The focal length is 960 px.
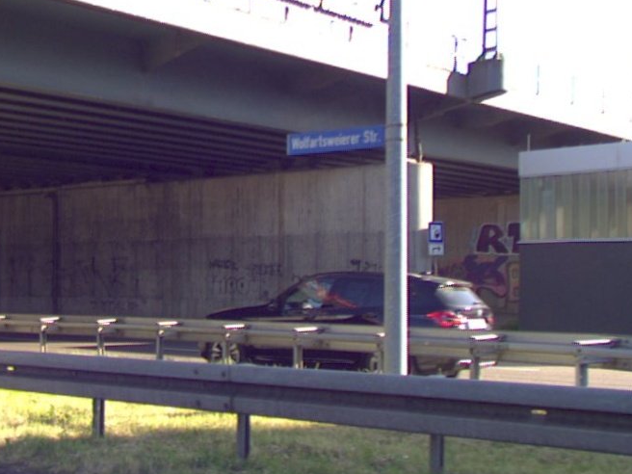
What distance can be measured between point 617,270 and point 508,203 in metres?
15.6

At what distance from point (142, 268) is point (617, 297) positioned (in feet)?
48.6

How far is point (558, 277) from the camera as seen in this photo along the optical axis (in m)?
26.8

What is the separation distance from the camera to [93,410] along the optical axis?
8181 millimetres

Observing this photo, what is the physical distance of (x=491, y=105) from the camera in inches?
1141

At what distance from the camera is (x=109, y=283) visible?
110 ft

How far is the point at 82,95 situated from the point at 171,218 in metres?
13.0

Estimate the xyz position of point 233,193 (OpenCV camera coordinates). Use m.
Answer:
(-2.70, -1.35, 30.96)

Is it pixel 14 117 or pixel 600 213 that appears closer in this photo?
pixel 14 117

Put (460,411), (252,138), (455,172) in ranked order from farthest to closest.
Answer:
(455,172) → (252,138) → (460,411)

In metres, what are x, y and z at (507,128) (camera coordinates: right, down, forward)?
(6.20, -3.52, 34.53)

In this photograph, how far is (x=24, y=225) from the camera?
35565 mm

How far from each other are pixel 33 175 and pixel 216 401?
2879 cm

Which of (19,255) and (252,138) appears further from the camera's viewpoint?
(19,255)

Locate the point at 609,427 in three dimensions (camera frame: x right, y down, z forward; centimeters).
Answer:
(133, 87, 484)

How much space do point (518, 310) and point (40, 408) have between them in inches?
280

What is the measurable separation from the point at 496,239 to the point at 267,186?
14369 millimetres

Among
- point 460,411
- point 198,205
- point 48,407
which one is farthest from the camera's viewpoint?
point 198,205

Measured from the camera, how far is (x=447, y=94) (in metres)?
27.1

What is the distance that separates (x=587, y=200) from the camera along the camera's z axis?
26.6 meters

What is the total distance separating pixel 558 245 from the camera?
2681 cm

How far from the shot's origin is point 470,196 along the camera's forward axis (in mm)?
44518

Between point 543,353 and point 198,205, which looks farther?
point 198,205
